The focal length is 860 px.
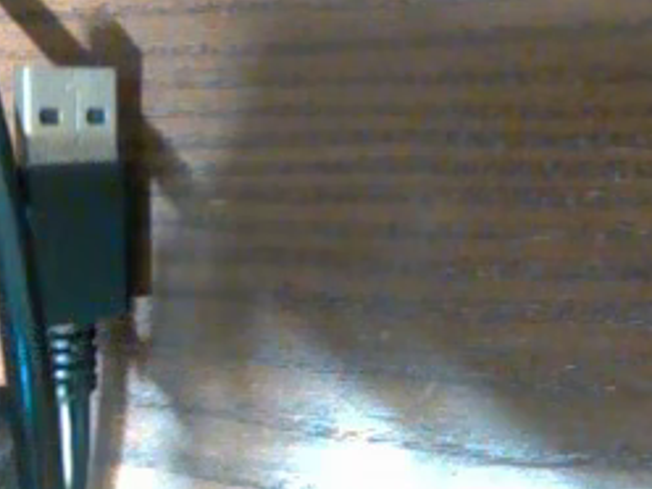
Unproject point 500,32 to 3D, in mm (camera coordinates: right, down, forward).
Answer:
(22, -26, 103)

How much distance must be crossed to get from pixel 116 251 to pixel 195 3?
1.35 inches

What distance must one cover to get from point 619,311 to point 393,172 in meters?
0.03

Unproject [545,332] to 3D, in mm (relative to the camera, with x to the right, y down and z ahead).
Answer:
(28, 11, 107)

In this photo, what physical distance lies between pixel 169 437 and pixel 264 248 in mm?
31

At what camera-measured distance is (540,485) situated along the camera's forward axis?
11.0cm

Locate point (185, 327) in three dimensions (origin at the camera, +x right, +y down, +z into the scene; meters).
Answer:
(-0.019, 0.011, 0.123)

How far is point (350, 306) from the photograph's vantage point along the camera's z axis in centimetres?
11.5

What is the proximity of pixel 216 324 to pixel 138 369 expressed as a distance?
1.4 centimetres

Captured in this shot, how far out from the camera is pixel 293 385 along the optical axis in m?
0.12

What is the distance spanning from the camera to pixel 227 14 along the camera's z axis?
0.12 metres

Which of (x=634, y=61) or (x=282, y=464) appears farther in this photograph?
(x=282, y=464)

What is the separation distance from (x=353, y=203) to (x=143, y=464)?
4.9 cm

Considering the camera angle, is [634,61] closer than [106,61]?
Yes

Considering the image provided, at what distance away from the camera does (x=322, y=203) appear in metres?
0.11

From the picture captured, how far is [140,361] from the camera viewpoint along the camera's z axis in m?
0.13

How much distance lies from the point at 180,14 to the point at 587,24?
5.5 centimetres

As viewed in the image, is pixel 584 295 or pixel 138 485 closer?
pixel 584 295

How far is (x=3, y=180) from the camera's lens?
0.11 m

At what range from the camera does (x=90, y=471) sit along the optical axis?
13.1cm

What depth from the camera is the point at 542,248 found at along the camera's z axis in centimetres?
10.5
